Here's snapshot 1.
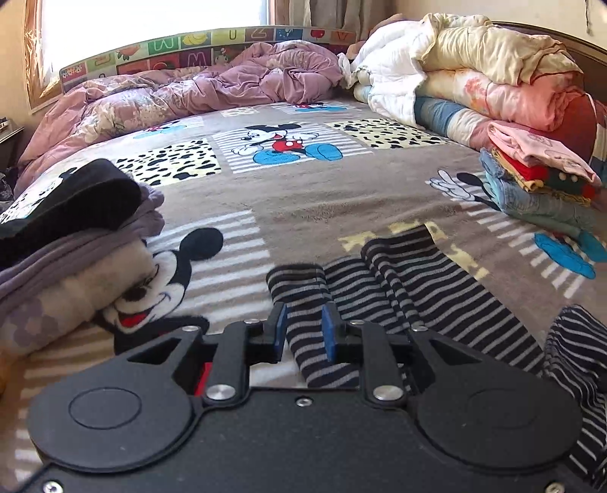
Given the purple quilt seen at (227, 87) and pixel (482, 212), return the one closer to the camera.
The nearer one is pixel (482, 212).
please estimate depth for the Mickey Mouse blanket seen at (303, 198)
Looks like 0.407 m.
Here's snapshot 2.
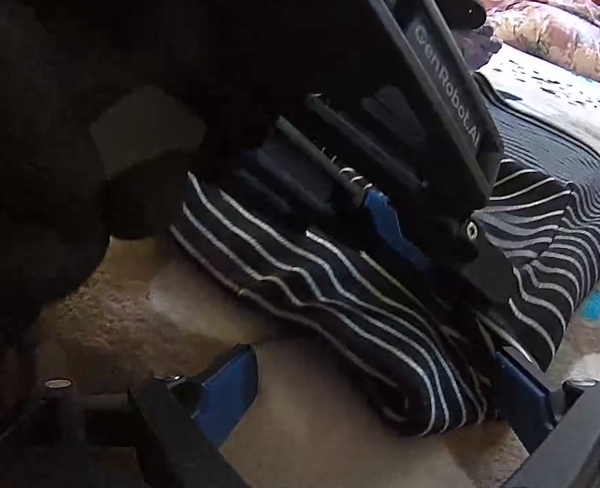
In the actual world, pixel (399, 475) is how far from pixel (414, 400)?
Around 0.022 m.
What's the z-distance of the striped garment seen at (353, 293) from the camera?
Its depth is about 0.172 m.
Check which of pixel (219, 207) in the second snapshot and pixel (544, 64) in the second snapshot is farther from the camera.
That's pixel (544, 64) in the second snapshot.
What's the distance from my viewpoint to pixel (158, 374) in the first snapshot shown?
It's 0.062 m away.
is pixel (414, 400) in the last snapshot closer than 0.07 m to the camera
no
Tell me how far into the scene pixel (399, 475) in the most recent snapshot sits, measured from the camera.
About 0.129 m.
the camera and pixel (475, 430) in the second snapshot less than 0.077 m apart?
no
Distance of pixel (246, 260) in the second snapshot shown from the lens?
It's 0.185 m away.
